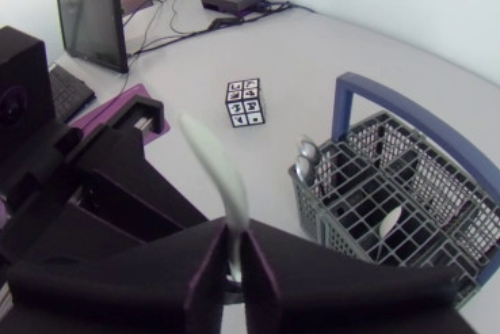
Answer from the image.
Operator: Please work out how wide the small patterned cube is. (Unit: cm)
Robot: 5.9 centimetres
Operator: In this image, which is closer: the basket or the small patterned cube?
Robot: The basket
